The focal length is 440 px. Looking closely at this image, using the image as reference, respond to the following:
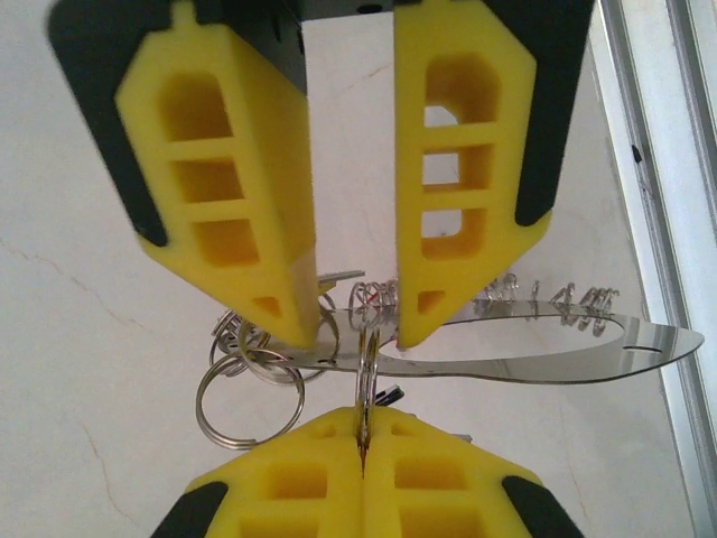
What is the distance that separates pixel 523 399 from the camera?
0.867 feet

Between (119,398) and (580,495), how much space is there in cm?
33.8

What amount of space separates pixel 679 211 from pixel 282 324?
0.243 m

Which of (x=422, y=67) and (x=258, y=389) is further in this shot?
(x=258, y=389)

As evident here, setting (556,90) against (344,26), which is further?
(344,26)

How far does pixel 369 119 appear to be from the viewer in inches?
11.00

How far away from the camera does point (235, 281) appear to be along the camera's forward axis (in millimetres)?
82

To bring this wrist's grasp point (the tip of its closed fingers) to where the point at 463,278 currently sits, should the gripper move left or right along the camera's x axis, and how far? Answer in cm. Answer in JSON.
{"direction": "right", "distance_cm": 1.7}

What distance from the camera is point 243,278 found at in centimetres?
8.2

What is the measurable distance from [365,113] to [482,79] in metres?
0.226

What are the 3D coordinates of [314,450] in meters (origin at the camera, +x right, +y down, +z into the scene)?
(-0.007, 0.030, 0.073)

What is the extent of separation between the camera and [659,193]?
23.8cm

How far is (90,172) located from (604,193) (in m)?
0.366

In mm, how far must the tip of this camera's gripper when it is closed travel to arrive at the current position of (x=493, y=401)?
199

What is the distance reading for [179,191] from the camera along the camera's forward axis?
73mm

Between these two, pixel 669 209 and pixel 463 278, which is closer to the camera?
pixel 463 278

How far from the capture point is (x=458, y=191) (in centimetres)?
7.2

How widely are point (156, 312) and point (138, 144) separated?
0.298 meters

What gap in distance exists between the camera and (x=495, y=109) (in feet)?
0.214

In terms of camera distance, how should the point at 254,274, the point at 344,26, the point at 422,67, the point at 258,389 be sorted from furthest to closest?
the point at 258,389 > the point at 344,26 > the point at 254,274 > the point at 422,67

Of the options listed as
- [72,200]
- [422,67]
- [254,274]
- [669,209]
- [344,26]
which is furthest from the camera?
[72,200]

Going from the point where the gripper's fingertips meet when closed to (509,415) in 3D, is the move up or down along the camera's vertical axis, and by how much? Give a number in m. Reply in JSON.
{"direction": "down", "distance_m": 0.055}

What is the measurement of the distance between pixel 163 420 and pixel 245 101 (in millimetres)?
338

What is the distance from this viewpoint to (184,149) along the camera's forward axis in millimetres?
69

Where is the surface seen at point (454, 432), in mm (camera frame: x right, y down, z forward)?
(60, 103, 277)

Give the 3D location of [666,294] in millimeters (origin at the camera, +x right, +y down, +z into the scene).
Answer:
(168, 14, 239)

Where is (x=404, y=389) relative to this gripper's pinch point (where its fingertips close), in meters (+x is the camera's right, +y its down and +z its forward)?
(0.028, 0.043, 0.192)
